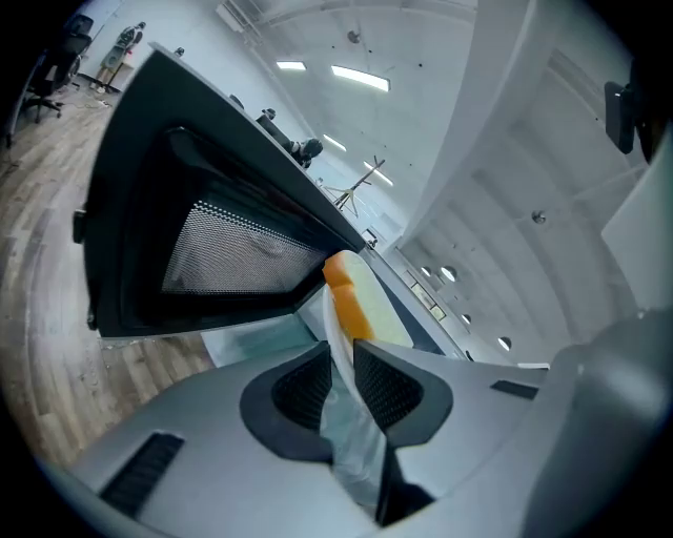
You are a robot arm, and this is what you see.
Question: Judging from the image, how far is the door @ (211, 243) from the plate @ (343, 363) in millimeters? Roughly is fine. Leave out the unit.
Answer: 143

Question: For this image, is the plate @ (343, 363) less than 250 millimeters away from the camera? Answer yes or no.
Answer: Yes.

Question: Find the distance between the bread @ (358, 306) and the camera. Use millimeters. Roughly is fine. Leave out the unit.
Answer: 113

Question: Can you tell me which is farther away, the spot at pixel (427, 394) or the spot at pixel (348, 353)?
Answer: spot at pixel (348, 353)

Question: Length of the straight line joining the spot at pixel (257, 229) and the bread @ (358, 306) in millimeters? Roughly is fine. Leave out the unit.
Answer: 113

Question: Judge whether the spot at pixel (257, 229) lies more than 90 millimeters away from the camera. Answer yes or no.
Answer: Yes.

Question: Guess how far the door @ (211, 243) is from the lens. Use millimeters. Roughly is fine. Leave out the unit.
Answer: 115

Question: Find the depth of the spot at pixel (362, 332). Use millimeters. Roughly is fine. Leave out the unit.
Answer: 109

